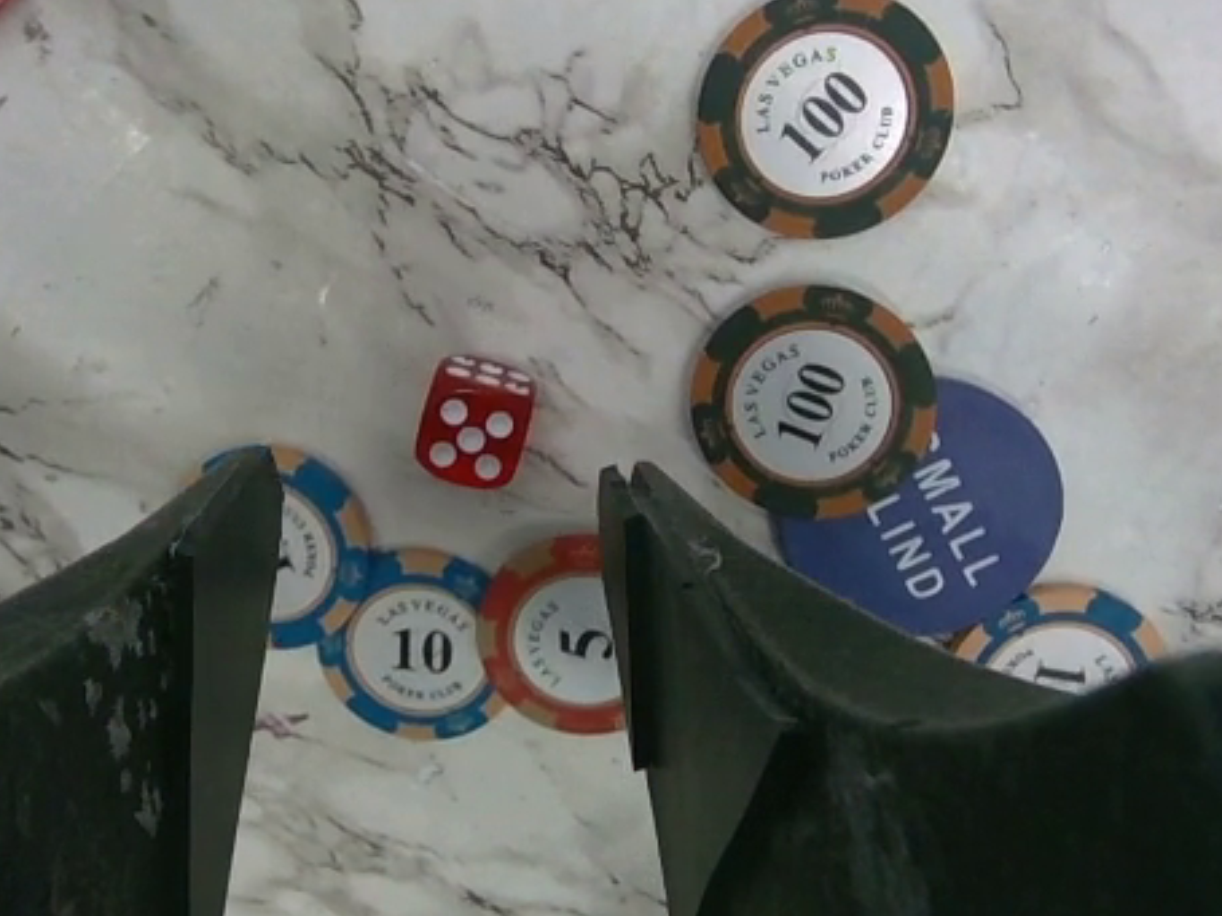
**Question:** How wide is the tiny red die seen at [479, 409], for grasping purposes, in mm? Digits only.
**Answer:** 17

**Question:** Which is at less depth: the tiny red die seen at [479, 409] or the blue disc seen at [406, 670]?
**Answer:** tiny red die

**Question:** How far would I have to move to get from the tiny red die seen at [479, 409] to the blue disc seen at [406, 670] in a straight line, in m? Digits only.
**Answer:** 0.062

